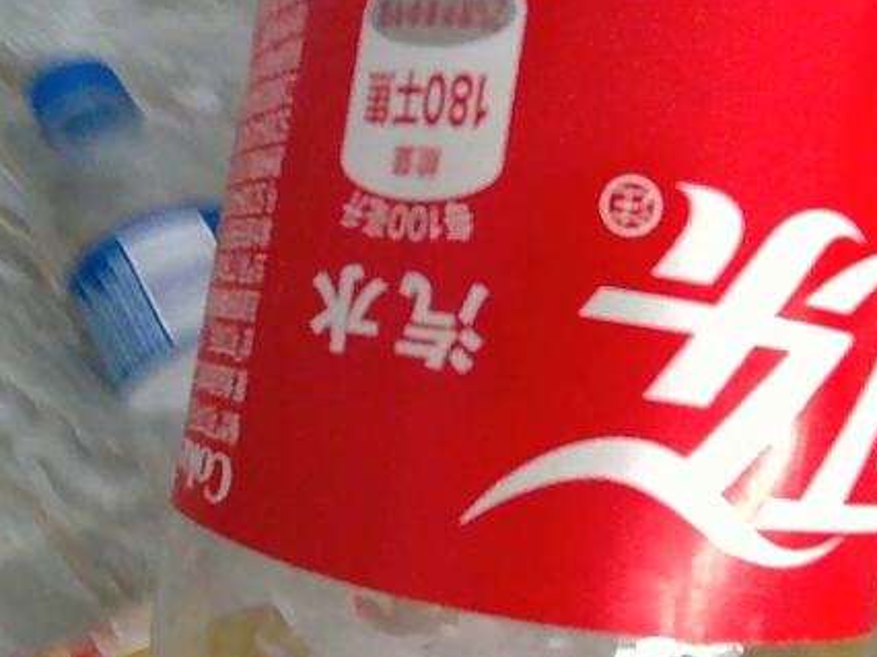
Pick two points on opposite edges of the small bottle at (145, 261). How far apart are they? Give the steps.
True size ~ 12.2 cm
Edges: (104, 61), (178, 420)
Apparent size = sqrt((178 - 104)**2 + (420 - 61)**2) = 367 px
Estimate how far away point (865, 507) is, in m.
0.06
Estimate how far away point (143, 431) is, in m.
0.27
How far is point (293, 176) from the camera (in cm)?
6.3
